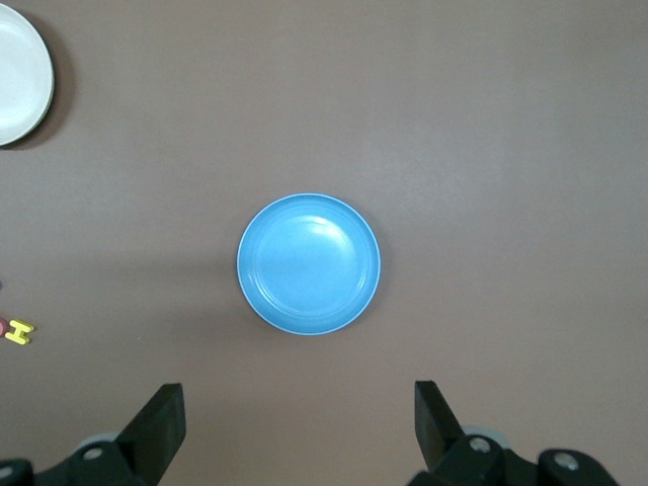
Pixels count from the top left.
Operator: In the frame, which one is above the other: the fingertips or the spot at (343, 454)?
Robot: In the frame, the fingertips are above the spot at (343, 454).
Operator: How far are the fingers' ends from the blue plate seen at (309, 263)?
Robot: Distance from the claw tips to the blue plate is estimated at 395mm.
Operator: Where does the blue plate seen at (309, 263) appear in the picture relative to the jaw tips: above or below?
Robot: In the picture, the blue plate seen at (309, 263) is above the jaw tips.
